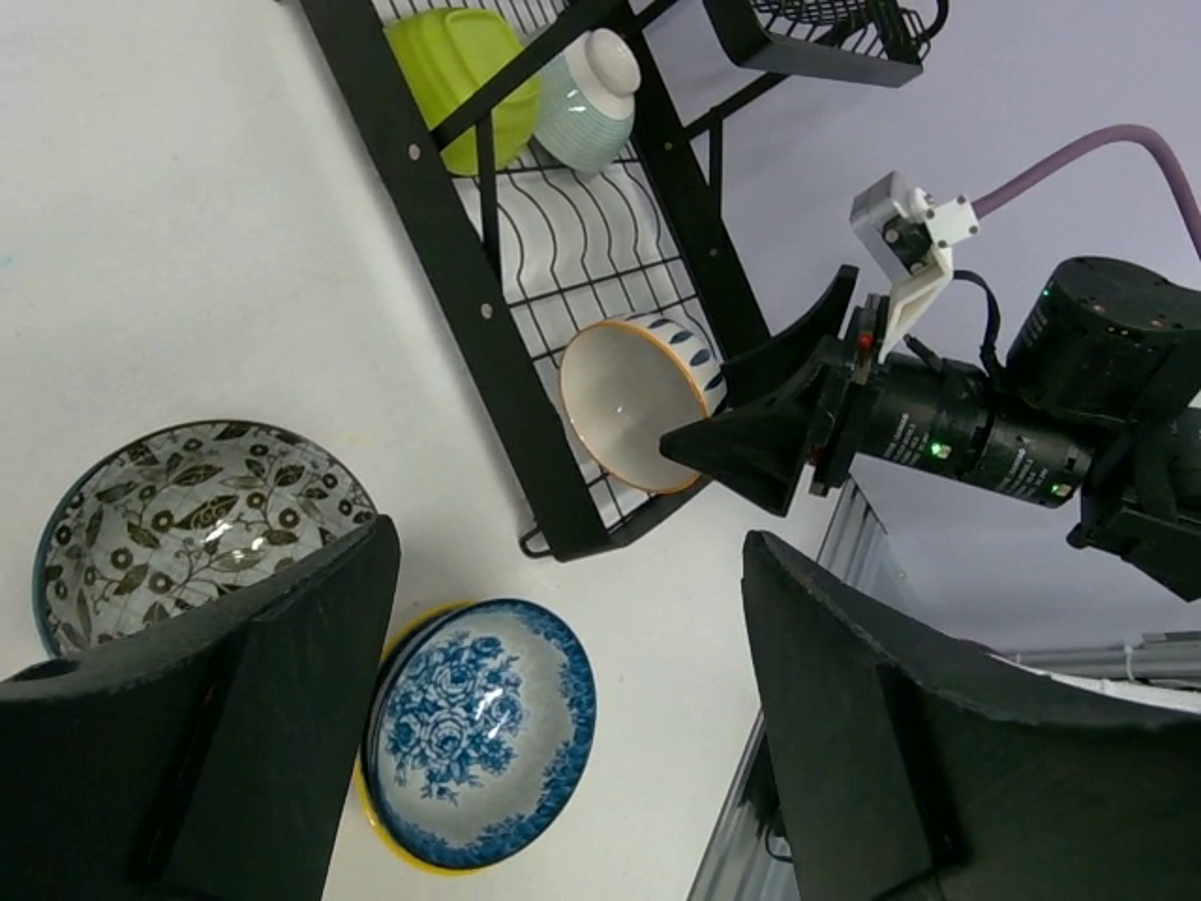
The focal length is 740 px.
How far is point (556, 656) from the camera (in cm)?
37.4
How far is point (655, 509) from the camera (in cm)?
48.6
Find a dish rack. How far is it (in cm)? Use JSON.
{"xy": [535, 252], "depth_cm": 50.8}
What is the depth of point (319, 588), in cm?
10.9
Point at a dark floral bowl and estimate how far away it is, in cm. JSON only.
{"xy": [201, 507], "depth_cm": 30.6}
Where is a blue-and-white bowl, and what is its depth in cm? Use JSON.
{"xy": [477, 742], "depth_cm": 37.7}
